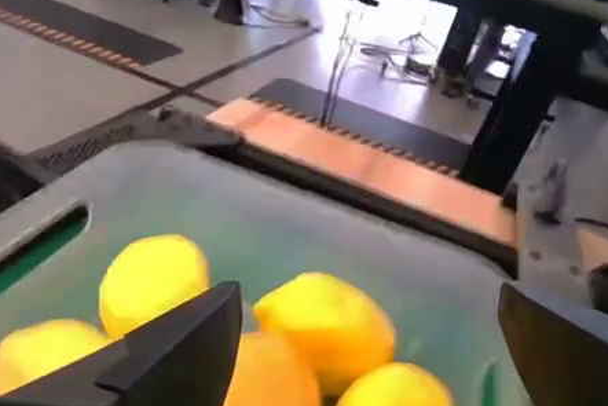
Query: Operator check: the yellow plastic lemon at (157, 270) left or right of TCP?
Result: Hmm, left.
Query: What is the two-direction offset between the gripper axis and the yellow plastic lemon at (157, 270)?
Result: It's 8.6 centimetres to the left and 2.6 centimetres down.
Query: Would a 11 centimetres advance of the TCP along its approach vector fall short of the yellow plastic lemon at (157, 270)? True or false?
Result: False.
